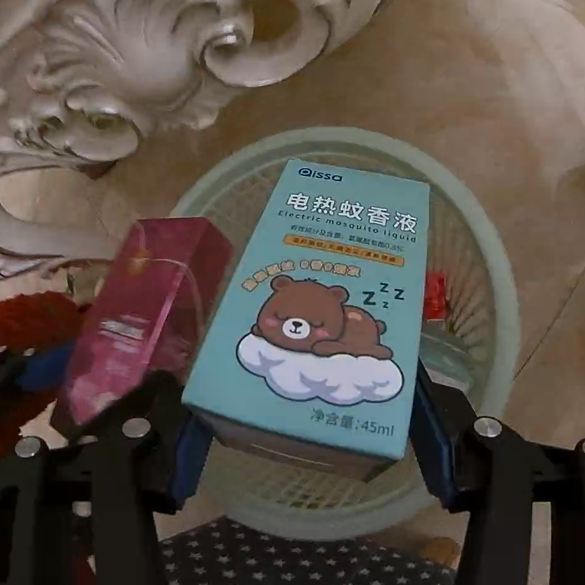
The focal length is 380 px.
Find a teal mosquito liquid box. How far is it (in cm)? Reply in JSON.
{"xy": [304, 374], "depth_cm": 7.6}
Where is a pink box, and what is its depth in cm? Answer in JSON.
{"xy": [148, 318], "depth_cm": 15.4}
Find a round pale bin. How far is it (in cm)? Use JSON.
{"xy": [276, 498], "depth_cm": 20.3}
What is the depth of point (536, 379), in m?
0.339
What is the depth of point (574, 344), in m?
0.330
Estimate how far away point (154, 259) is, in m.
0.173
